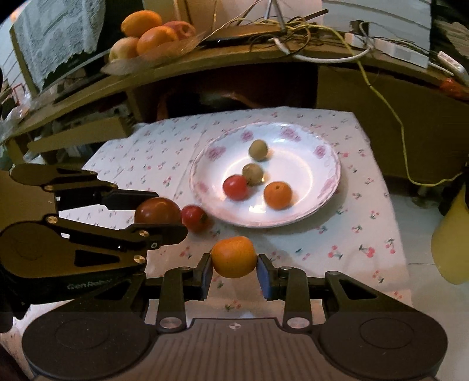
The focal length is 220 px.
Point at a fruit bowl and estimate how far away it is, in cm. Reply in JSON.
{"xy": [152, 38], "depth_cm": 29.3}
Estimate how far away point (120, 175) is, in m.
0.352
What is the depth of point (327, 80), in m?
0.325
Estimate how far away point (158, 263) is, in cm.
23.1
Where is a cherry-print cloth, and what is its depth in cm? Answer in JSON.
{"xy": [346, 234], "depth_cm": 20.8}
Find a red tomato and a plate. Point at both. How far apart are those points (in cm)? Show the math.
Red tomato: pixel (194, 219), depth ≈ 23.3 cm
Plate: pixel (331, 181), depth ≈ 22.2 cm
Difference in the image plane ≈ 15.4 cm
Depth difference = 23.3 - 22.2 = 1.1 cm
Distance = √(difference in the image plane² + depth difference²) = √(15.4² + 1.1²) = 15.4 cm
